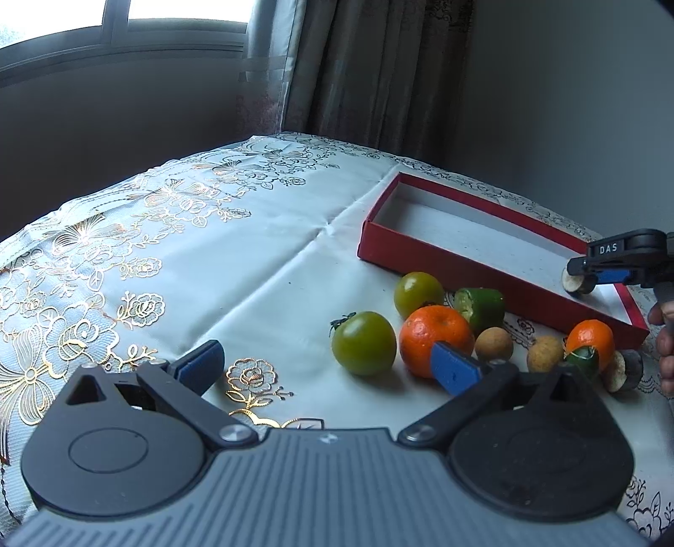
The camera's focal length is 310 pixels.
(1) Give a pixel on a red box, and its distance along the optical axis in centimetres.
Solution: 464,269, 22 cm
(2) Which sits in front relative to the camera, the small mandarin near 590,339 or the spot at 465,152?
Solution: The small mandarin near 590,339
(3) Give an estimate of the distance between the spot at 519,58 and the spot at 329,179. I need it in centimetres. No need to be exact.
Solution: 113 cm
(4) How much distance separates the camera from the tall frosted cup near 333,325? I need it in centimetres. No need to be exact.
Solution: Not in view
